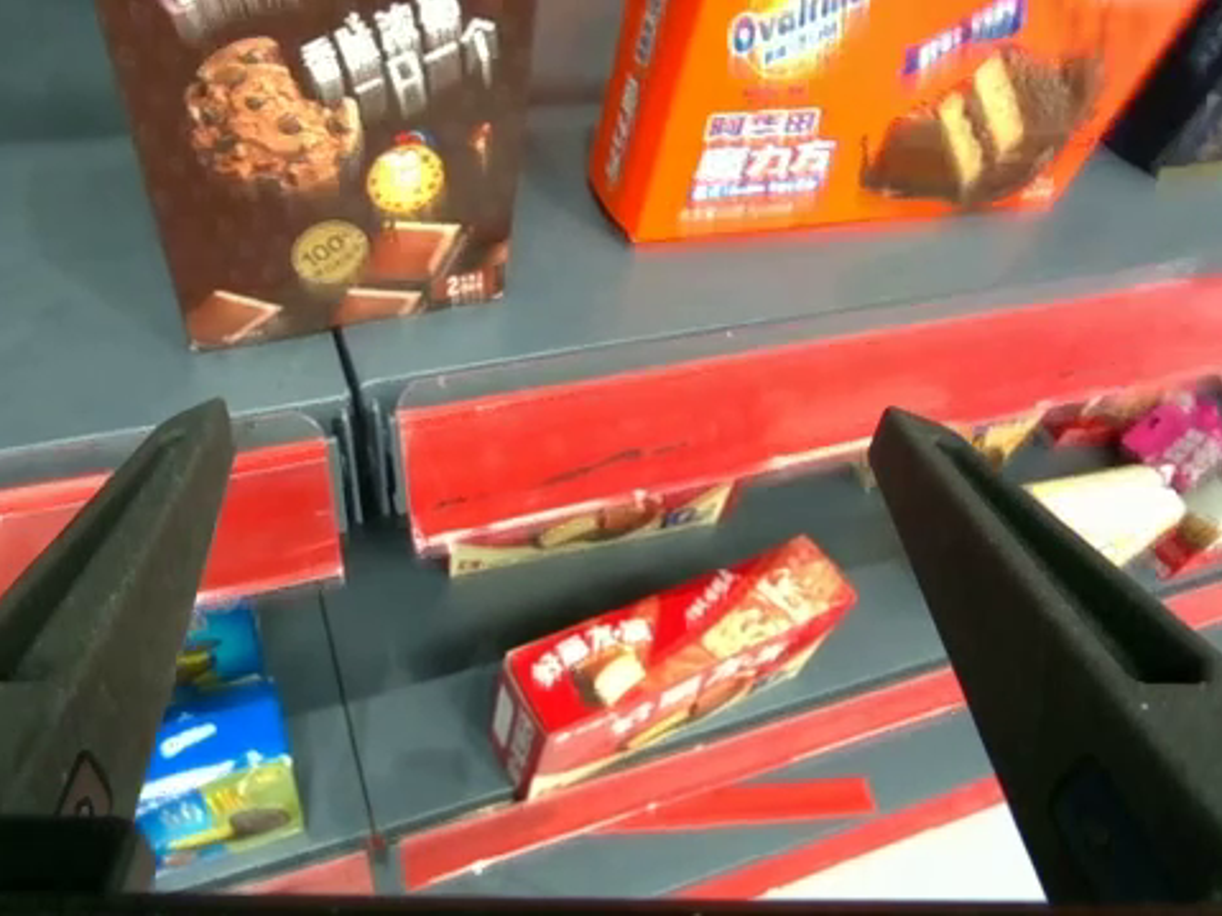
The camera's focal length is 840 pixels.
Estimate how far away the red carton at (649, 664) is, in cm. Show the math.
True size ≈ 24.4 cm
Opposite edges: (494, 739), (841, 572)
Apparent size = √((841 - 494)² + (739 - 572)²) = 385 px
Depth = focal length × true size / apparent size = 840 × 24.4 / 385 = 53.2 cm
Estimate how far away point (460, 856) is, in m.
0.54
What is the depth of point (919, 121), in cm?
25.3
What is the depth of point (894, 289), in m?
0.26
